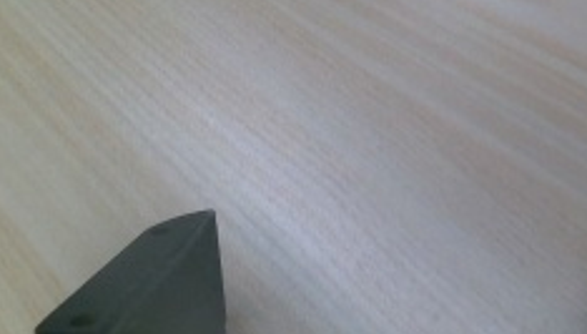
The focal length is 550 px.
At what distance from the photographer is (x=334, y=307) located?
0.103 metres

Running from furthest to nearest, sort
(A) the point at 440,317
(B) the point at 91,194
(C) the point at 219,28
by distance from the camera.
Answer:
(C) the point at 219,28
(B) the point at 91,194
(A) the point at 440,317

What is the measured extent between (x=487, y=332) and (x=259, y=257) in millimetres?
47

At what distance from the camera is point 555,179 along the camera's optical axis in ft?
0.362

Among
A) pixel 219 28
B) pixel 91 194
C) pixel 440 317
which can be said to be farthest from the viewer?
pixel 219 28

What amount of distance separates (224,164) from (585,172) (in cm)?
7.9

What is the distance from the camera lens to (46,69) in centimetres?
14.8

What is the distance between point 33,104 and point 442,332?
0.359 feet

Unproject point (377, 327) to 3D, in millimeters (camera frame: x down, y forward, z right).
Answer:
(30, 100, 16)

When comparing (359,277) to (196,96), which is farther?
(196,96)

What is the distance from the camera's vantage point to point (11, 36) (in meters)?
0.157

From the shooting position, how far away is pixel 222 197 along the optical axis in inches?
4.76

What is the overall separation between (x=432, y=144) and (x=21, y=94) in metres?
0.100

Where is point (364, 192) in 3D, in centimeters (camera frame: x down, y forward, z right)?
(0.5, 11.6, 1.6)

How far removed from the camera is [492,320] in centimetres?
9.7

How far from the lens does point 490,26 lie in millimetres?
137

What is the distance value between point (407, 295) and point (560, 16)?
0.285 feet

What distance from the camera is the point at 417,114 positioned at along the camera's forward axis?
12.5 cm

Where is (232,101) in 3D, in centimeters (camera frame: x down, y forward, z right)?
(-1.5, 13.5, -1.4)

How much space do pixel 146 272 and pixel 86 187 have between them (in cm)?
6.0

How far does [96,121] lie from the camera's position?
0.137 m

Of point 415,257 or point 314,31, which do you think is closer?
point 415,257

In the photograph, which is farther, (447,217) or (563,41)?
(563,41)
